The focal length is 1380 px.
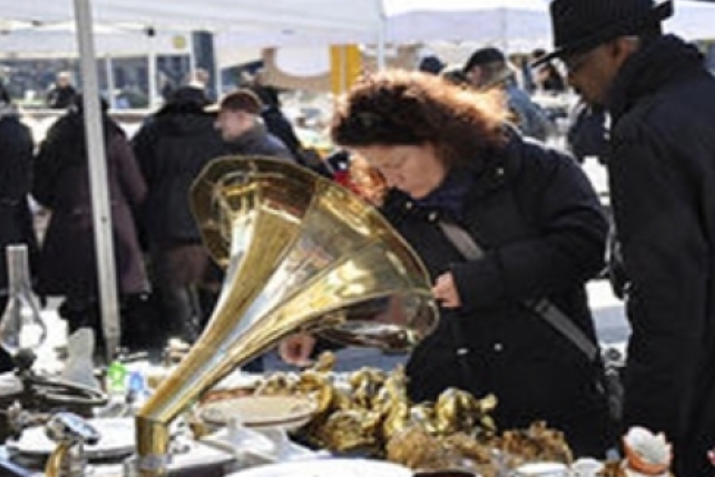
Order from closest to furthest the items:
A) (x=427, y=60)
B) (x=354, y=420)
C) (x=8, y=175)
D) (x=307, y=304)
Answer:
(x=307, y=304) < (x=354, y=420) < (x=8, y=175) < (x=427, y=60)

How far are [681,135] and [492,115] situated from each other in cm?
50

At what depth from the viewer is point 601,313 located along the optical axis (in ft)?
25.7

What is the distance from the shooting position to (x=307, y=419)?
2.27 meters

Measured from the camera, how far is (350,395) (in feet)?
7.94

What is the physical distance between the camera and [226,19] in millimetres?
5038

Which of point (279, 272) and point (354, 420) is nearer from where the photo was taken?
point (279, 272)

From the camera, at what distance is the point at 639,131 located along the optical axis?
89.2 inches

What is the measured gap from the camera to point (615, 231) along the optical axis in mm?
2352

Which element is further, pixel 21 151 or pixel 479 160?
pixel 21 151

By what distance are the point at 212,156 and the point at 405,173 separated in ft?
12.6

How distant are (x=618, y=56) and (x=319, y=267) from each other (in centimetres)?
75

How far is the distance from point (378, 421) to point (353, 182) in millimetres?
795

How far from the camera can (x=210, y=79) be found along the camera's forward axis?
36.4 feet

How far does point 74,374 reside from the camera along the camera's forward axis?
2708 mm

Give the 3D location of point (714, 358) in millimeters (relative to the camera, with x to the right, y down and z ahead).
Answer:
(605, 204, 2335)

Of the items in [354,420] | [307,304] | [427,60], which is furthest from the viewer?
[427,60]

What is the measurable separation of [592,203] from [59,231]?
3778 millimetres

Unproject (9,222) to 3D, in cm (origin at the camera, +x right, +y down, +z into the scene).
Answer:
(-157, -7, 625)

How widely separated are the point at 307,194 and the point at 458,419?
0.45 metres

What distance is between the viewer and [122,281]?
6.14 metres

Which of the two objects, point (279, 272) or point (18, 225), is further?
point (18, 225)

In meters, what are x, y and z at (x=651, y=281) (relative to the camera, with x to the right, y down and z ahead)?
(0.48, 0.07, 2.25)
